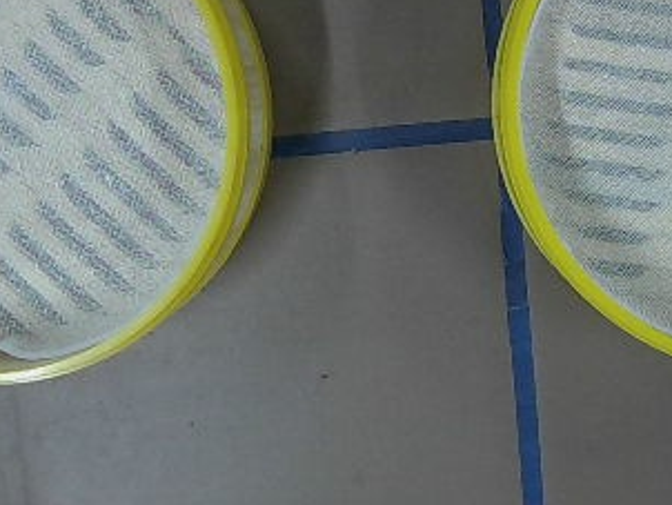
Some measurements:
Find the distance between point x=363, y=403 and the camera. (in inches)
19.4 inches
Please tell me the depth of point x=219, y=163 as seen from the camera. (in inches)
17.8 inches
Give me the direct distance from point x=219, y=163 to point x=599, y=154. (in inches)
6.4 inches
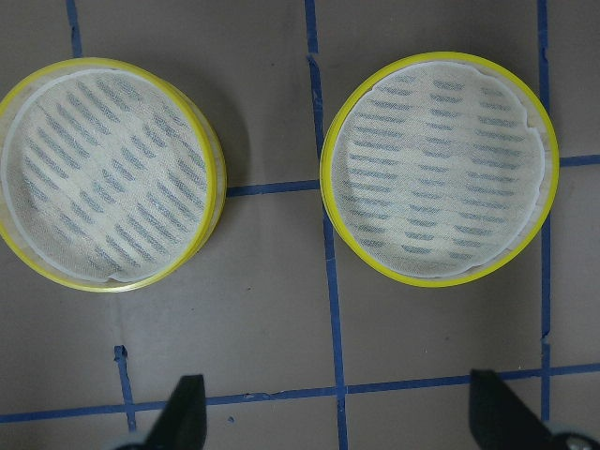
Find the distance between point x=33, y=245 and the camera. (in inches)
17.3 inches
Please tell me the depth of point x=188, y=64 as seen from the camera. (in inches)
17.7 inches
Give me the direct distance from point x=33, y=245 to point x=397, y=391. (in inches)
16.7 inches
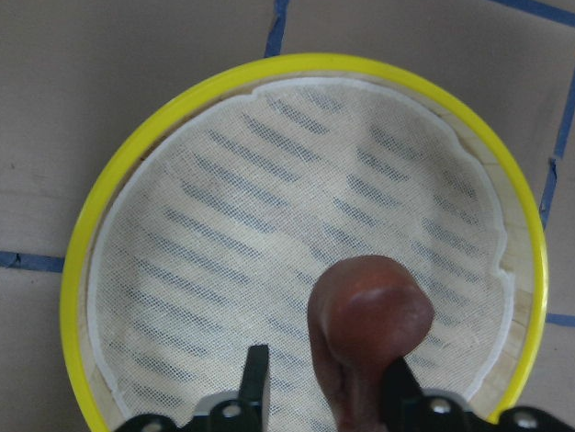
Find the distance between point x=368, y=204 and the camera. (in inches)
8.6 inches
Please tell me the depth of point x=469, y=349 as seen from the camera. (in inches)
9.2 inches
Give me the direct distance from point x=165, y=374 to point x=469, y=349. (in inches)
6.4 inches
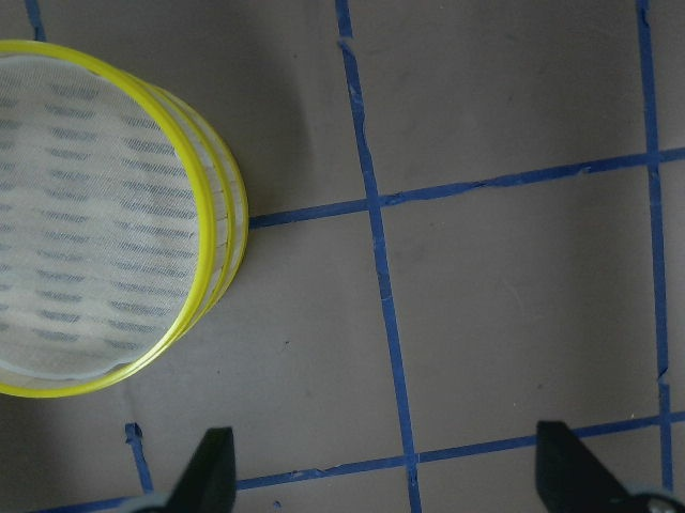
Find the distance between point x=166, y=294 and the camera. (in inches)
13.5 inches
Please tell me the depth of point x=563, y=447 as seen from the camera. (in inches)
5.0 inches
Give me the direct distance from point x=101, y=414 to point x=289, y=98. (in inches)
12.9 inches
